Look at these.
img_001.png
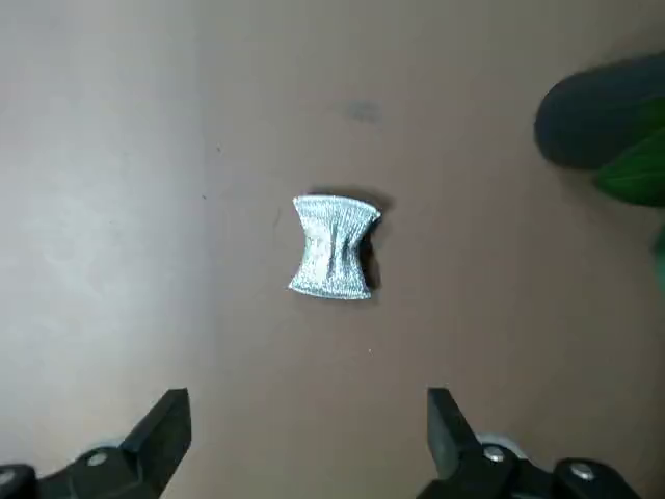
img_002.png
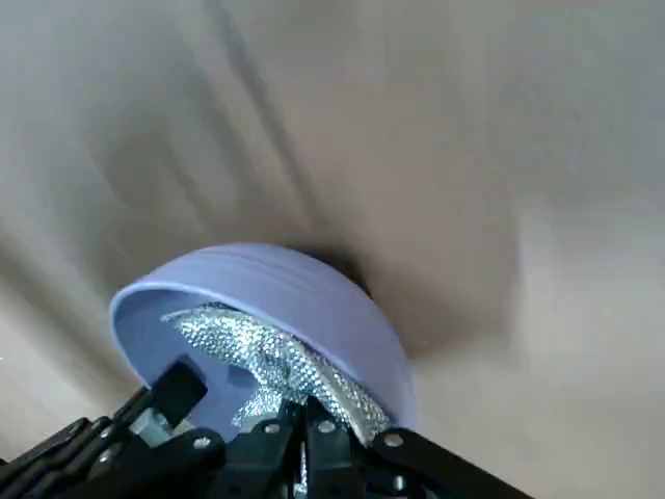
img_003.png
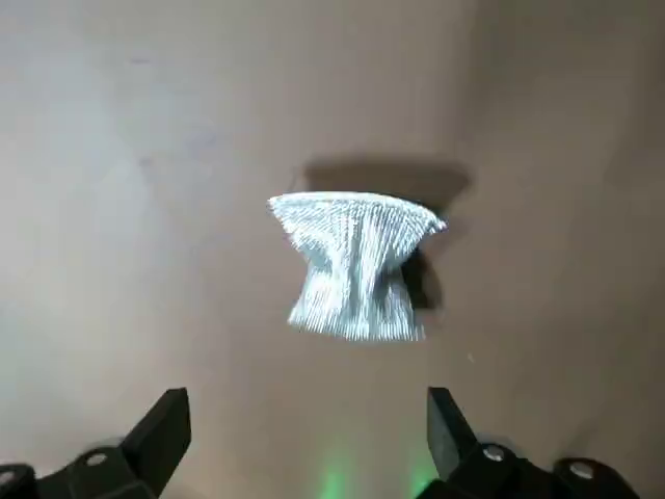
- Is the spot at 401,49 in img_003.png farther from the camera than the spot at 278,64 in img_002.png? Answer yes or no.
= yes
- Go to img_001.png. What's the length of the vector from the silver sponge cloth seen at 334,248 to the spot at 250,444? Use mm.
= 309
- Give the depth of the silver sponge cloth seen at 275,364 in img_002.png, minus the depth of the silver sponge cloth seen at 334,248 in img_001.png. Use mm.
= -314
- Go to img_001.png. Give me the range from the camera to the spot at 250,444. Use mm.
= 549
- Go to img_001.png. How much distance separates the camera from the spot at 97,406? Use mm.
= 538
